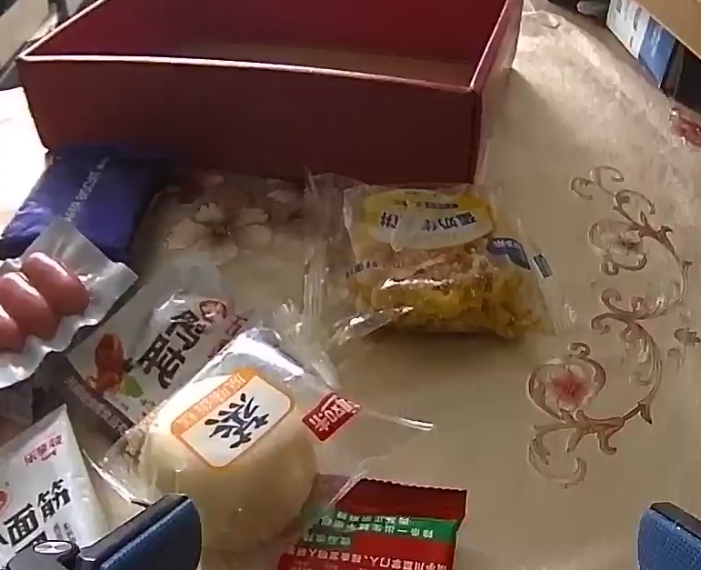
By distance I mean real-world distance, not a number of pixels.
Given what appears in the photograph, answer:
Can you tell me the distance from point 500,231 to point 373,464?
117mm

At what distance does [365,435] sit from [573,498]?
3.13 inches

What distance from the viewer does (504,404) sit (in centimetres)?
26.0

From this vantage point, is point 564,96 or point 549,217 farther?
point 564,96

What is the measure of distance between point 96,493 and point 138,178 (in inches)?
6.73

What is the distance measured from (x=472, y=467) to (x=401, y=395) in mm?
42

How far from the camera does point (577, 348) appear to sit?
0.278m

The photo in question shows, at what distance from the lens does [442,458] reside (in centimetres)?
24.4

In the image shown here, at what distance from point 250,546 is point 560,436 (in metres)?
0.124

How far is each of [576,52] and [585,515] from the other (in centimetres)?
38.0

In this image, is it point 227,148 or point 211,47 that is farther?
point 211,47

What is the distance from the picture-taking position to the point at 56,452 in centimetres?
22.8

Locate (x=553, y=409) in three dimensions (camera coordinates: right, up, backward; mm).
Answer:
(80, -49, -257)

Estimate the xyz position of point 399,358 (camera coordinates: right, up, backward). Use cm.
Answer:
(2.0, -3.0, -27.8)

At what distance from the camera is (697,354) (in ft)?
0.894

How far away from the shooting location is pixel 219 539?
20.1cm

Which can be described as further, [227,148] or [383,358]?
[227,148]

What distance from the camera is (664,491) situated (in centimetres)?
22.7

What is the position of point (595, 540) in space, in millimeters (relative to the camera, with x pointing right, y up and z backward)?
(86, -90, -216)

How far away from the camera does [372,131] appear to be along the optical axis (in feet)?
1.079

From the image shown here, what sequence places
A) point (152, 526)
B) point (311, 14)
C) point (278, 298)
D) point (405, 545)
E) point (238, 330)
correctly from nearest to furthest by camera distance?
point (152, 526)
point (405, 545)
point (238, 330)
point (278, 298)
point (311, 14)

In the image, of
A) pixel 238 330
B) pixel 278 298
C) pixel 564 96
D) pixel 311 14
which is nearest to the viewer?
pixel 238 330

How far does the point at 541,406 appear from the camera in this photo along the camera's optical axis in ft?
0.846
